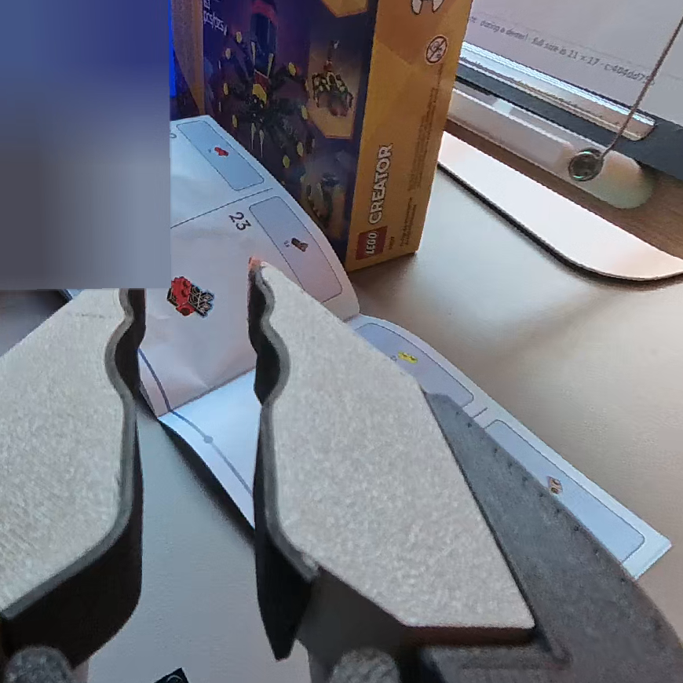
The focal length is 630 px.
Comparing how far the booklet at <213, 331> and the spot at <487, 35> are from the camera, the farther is the spot at <487, 35>.
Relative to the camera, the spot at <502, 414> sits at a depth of 24.8cm.
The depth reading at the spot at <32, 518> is 6.8cm.
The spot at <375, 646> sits 6.8cm from the camera.
